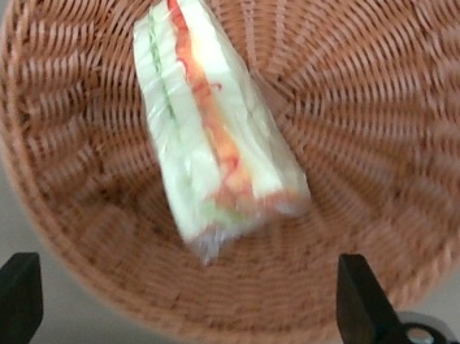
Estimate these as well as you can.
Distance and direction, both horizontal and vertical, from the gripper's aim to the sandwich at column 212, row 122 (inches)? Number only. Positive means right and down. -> 0.2, -1.2
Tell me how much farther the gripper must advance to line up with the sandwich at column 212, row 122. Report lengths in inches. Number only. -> 2.9
